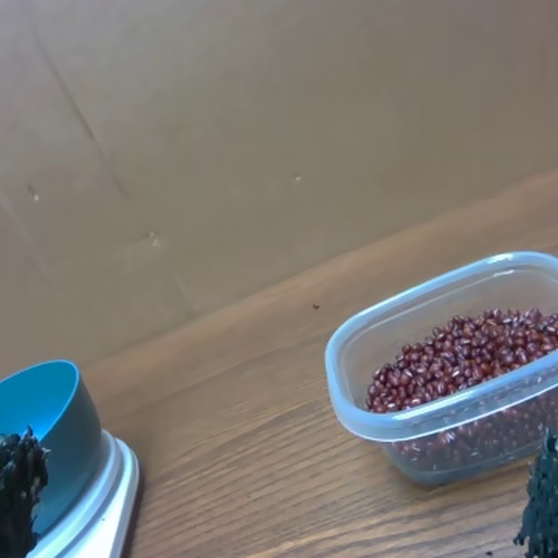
Q: If you faced the camera, which of your ears, right or left, would be nearer to the white scale at (x=87, y=535)?
A. left
B. right
A: B. right
Q: If this image were projected onto a see-through screen, is the blue bowl at (x=42, y=400) on the right or left for viewers on the projector's side?
A. left
B. right
A: A. left
Q: After a top-bottom mirror of this image, would the part of the blue bowl at (x=42, y=400) sit in the right or left half?
A. left
B. right
A: A. left
